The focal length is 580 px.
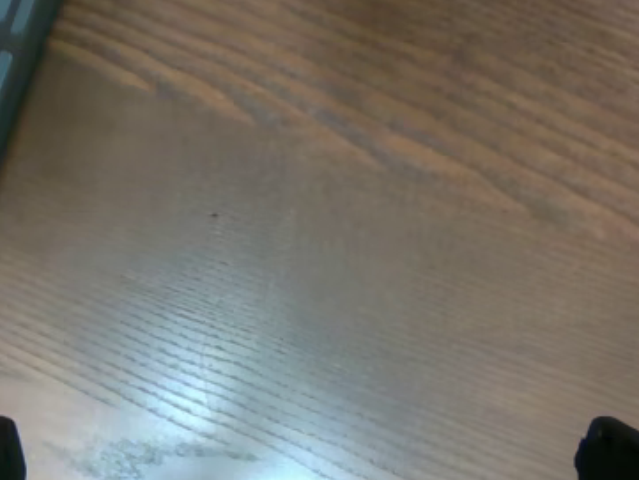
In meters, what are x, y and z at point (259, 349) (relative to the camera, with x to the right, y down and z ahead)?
(-0.035, 0.063, 0.331)

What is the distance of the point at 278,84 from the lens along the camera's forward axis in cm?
32.0

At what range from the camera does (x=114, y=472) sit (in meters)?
0.34

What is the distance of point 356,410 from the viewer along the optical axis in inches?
13.13

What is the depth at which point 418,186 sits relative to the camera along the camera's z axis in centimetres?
32.5

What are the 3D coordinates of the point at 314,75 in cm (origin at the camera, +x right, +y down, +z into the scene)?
(-0.3, -9.1, 32.0)

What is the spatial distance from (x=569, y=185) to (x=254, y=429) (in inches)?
8.92

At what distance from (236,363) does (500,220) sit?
6.71 inches

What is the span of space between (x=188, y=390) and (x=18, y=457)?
24.6cm

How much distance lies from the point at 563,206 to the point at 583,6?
10.9 centimetres

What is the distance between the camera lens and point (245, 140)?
12.68 inches

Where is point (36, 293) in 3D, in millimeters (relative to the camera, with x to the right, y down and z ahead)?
(-166, 31, 328)

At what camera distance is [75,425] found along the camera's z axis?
333mm

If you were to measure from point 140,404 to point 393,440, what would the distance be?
15.0cm

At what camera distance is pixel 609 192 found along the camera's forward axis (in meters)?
0.33

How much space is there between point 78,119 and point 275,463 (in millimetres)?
229

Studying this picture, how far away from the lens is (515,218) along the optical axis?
326 mm

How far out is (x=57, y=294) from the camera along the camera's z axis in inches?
12.90
